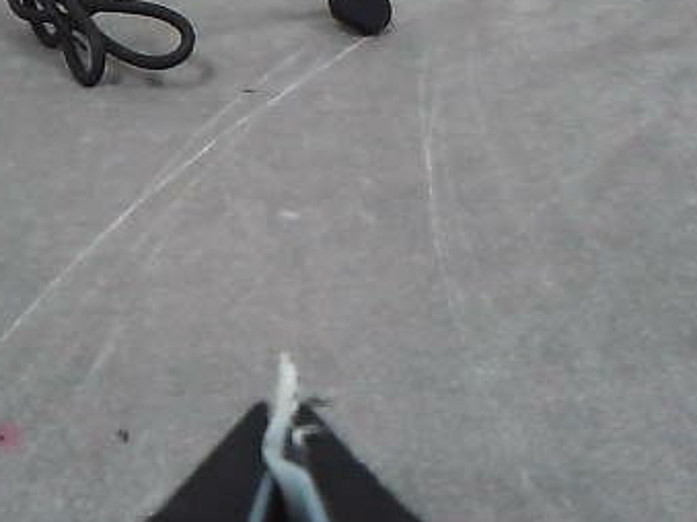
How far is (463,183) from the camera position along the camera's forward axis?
41.2 centimetres

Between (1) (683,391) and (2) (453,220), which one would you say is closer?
(1) (683,391)

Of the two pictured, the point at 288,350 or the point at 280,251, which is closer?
the point at 288,350

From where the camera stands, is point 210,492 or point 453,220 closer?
point 210,492

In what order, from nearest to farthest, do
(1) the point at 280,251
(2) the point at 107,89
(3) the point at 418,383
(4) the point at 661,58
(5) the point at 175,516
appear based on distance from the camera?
(5) the point at 175,516 < (3) the point at 418,383 < (1) the point at 280,251 < (2) the point at 107,89 < (4) the point at 661,58

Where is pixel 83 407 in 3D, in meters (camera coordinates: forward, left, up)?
(0.288, 0.084, -0.046)

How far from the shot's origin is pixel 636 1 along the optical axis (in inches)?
24.01

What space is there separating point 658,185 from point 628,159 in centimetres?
2.6

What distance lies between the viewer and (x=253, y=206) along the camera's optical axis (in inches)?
15.35

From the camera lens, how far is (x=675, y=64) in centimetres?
52.9

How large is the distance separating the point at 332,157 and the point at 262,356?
0.143 meters

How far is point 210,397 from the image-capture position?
296 mm

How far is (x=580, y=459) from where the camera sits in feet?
0.932

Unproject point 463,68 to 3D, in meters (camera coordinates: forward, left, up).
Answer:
(0.517, -0.063, 0.107)

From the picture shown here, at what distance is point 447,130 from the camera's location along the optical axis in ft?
1.492

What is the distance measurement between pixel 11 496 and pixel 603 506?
0.167 metres

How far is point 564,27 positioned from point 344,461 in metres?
0.507

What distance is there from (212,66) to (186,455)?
28.4cm

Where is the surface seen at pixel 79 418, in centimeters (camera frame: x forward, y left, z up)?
(28.5, 8.4, -4.9)

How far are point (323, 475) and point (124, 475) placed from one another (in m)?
0.180

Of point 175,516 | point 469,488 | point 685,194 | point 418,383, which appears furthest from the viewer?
point 685,194

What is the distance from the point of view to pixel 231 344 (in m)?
0.317

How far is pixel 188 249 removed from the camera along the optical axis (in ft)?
1.187
